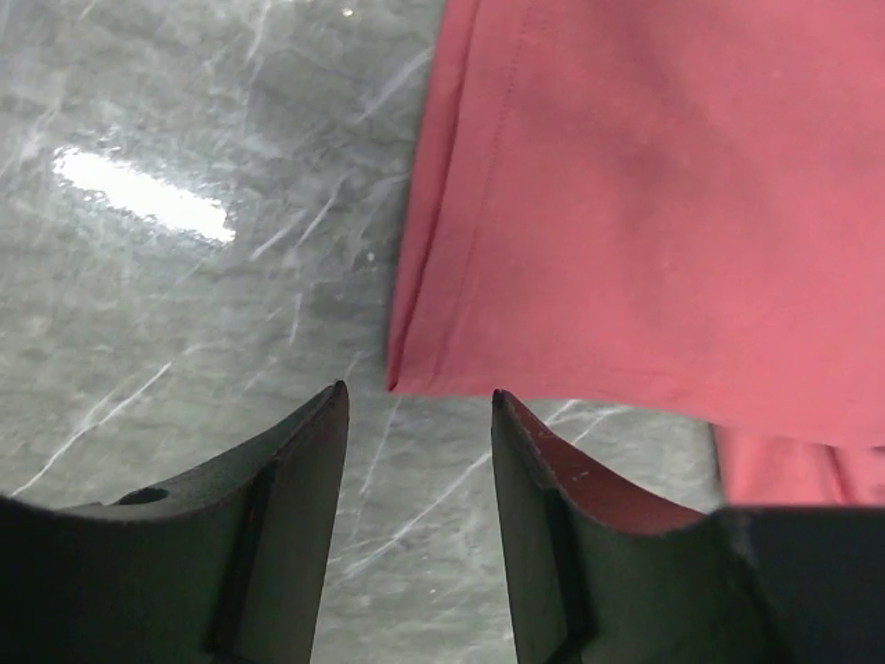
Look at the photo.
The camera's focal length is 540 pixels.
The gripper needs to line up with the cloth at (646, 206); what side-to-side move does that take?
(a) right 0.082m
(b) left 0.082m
(a)
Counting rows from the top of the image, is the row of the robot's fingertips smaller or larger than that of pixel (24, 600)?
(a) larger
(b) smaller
(b)
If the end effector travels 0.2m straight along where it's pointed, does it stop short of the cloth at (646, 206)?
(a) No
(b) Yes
(a)
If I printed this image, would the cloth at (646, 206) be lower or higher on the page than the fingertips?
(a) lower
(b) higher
(b)
